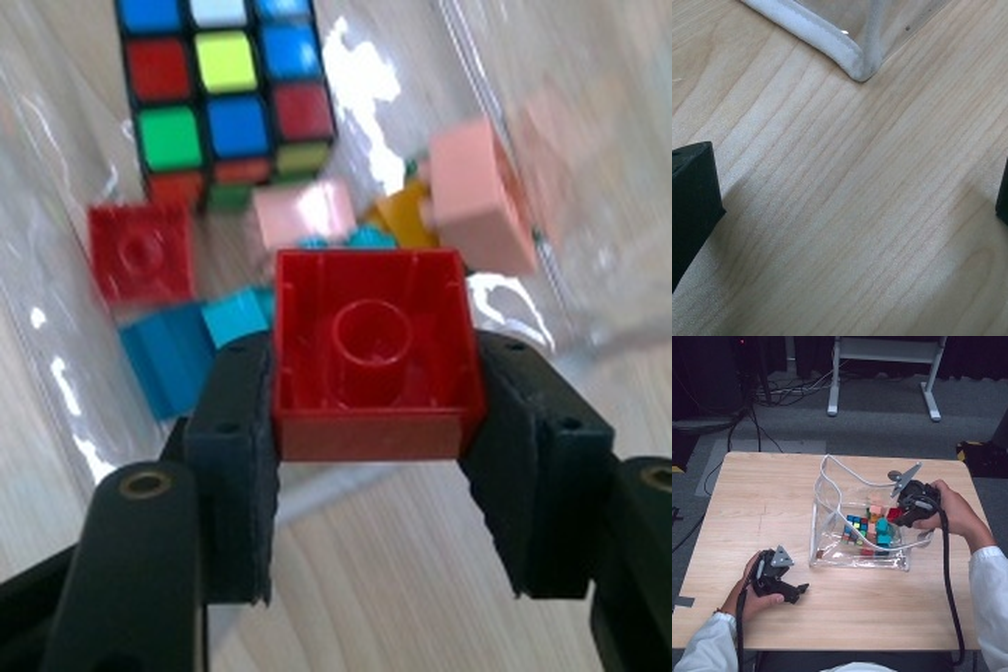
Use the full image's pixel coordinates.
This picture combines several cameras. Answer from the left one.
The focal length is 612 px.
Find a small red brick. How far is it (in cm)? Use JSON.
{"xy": [138, 253], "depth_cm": 19.6}
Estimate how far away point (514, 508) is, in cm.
7.4
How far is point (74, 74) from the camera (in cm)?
21.6
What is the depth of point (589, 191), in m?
0.25
